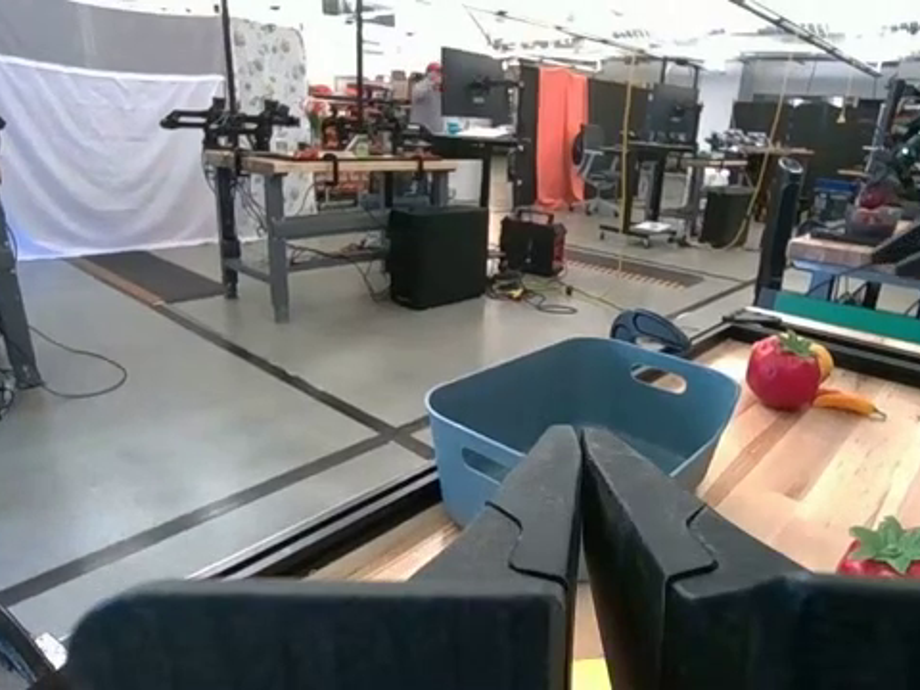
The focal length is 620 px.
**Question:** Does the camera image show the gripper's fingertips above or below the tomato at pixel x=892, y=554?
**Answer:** above

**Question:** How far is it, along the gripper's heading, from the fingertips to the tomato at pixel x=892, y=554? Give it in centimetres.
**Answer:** 15.0 centimetres

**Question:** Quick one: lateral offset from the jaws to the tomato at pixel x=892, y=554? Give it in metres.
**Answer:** 0.165 metres to the right

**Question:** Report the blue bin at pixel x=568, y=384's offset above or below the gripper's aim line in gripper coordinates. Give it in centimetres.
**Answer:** 14.3 centimetres down

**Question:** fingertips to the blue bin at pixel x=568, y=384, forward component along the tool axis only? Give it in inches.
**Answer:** 14.6 inches

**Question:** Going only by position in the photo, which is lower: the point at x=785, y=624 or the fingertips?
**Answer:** the point at x=785, y=624

